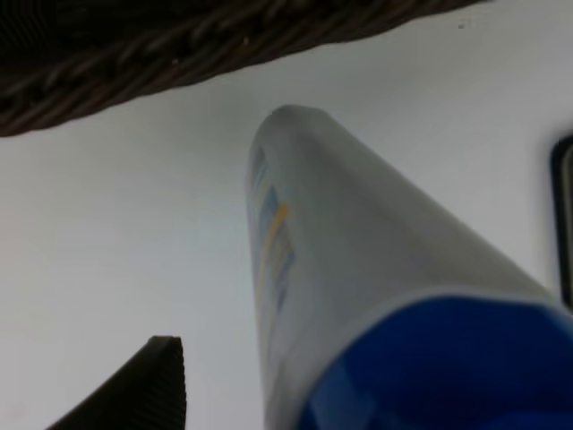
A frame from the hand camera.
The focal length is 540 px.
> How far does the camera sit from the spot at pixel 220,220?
About 26.7 centimeters
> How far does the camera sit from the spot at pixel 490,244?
About 27.2 centimeters
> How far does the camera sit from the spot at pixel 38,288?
About 27.4 centimeters
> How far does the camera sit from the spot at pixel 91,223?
About 26.7 centimeters
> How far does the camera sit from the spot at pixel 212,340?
About 28.2 centimeters
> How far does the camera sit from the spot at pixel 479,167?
About 26.3 centimeters
